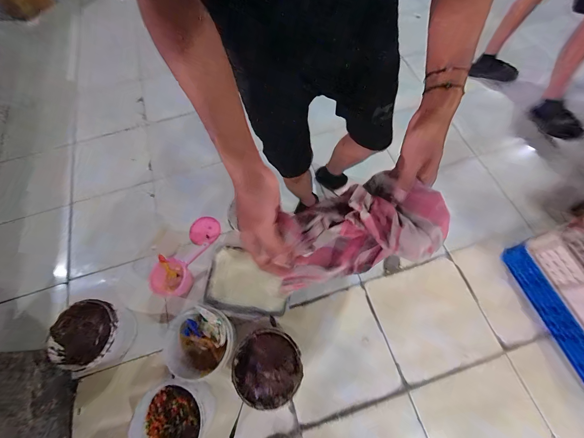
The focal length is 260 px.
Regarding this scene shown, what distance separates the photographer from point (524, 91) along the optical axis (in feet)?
5.153

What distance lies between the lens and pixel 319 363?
0.946m

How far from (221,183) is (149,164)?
1.238 feet

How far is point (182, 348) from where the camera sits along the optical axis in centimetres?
89.0

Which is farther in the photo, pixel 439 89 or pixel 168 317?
pixel 168 317

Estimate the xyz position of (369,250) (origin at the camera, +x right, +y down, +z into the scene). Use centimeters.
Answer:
(12.4, 5.1, 41.4)

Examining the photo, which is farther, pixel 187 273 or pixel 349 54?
pixel 187 273

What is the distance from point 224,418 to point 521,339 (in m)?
1.152

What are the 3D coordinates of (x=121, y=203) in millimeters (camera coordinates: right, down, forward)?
(-862, -76, 1297)

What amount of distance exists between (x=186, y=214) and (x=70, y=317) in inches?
24.57

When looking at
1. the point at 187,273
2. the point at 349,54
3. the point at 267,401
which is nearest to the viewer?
the point at 349,54

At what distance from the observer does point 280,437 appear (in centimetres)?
89.4

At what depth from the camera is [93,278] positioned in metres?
1.149

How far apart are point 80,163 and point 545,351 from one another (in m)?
2.164

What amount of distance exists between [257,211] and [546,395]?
4.283ft

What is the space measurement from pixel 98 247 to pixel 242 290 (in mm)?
736

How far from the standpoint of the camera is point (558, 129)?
1352 millimetres

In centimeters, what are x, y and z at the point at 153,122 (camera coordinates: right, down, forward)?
(-78.3, -54.3, 145.3)

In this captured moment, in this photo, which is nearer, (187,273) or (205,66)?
(205,66)

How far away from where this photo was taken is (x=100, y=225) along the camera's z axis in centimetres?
124.2

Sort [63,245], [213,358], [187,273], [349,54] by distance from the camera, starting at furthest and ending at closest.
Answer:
1. [63,245]
2. [187,273]
3. [213,358]
4. [349,54]

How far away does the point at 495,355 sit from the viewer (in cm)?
94.8

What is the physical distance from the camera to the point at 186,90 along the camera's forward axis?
1.128 ft
